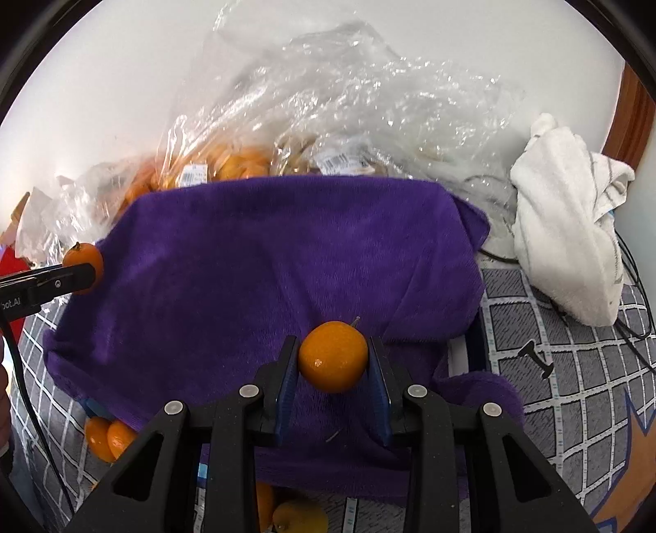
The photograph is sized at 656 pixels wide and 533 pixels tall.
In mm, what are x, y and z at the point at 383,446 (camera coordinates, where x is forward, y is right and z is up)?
(103, 25, -83)

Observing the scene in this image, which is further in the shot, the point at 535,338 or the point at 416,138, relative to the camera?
the point at 416,138

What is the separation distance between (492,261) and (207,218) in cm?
25.9

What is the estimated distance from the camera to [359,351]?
0.103m

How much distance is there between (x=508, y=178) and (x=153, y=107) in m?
0.496

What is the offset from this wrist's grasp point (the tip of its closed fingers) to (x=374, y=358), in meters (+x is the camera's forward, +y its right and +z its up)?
(-0.032, 0.016, 0.005)

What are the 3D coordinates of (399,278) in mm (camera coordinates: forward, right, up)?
(170, 46, 0)

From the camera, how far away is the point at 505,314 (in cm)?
14.6

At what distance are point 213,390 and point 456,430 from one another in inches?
5.15

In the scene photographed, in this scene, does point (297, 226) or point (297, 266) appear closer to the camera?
point (297, 266)

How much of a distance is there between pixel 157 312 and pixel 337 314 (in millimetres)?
142

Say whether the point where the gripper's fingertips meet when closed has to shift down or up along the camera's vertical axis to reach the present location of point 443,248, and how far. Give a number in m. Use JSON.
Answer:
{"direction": "up", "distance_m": 0.057}

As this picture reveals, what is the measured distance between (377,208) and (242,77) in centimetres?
23.4

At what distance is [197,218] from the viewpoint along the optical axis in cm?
21.9

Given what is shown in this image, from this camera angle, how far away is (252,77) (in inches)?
8.52

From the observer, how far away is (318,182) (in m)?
0.198

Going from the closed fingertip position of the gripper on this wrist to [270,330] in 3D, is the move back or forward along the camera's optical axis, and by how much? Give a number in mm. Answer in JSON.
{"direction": "forward", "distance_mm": 23}

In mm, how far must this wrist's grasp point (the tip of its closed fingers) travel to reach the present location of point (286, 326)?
39

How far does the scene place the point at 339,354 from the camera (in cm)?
9.9

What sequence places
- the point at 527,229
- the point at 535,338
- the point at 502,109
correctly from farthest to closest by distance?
1. the point at 502,109
2. the point at 527,229
3. the point at 535,338

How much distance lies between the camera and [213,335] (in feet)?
0.500

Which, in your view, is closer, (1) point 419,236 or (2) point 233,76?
(1) point 419,236

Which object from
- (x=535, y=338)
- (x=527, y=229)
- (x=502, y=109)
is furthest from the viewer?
(x=502, y=109)

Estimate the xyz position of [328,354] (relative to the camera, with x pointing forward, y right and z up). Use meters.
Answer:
(0.099, -0.002, -0.030)

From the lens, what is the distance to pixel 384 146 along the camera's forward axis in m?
0.217

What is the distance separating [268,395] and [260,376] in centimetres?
1.3

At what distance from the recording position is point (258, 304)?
16.4 cm
